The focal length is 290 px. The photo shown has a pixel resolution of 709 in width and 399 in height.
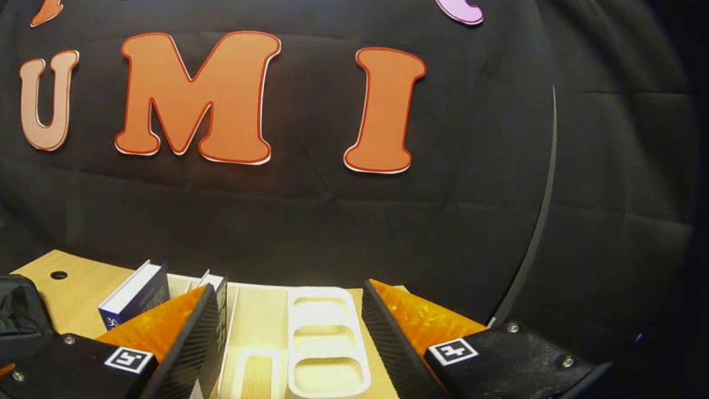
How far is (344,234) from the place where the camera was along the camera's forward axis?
65.0 centimetres

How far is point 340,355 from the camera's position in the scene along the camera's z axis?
0.968ft

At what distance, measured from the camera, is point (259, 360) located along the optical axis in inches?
15.71

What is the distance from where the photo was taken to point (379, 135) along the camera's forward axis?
0.575m

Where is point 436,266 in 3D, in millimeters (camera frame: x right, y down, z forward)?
(236, 209, 745)

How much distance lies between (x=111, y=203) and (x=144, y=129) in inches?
9.54

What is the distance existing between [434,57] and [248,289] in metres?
0.639

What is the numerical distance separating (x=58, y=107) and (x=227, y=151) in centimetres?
49.3

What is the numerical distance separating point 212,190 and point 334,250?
1.055ft

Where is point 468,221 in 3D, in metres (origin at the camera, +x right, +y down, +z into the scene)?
(0.309, 0.071, 0.714)

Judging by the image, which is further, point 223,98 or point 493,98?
point 493,98

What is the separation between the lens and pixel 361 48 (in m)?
0.502

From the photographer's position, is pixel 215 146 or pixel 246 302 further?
pixel 215 146

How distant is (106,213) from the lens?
501mm

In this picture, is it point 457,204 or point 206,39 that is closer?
point 206,39

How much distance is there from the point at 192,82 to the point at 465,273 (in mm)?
899

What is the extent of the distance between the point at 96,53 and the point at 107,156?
0.960 ft

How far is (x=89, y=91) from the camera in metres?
0.377

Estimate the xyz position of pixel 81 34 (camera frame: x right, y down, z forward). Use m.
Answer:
(-0.620, -0.445, 0.311)

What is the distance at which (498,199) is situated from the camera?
0.715 metres

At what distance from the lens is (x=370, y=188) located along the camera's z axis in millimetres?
617
